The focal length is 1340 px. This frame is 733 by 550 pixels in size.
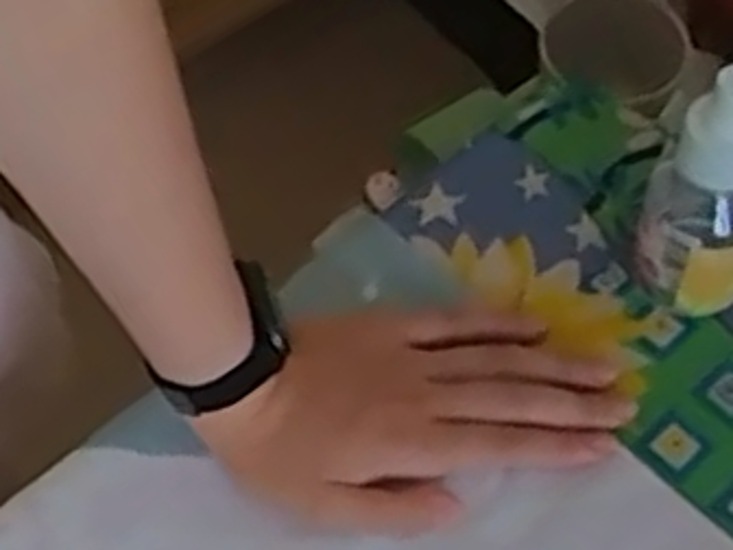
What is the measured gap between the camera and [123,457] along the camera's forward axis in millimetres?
519

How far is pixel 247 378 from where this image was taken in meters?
0.488

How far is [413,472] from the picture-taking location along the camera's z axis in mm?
495

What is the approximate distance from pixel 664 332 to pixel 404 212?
0.121 metres

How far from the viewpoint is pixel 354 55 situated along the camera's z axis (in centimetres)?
158.4

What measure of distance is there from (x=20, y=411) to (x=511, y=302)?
0.785 ft

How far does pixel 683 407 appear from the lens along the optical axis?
1.720 feet

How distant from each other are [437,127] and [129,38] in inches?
17.73

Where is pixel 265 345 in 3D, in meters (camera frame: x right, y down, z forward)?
(-0.037, 0.026, 0.485)

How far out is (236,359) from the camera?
0.479m

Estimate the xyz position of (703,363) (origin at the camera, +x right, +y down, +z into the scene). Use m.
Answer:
(0.134, 0.035, 0.535)

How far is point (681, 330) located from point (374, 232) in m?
0.134

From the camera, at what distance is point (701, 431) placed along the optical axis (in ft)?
1.699

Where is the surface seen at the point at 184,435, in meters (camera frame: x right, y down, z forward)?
(-0.070, 0.062, 0.519)

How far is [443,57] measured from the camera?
4.970 feet

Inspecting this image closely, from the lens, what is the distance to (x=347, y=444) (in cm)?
48.9
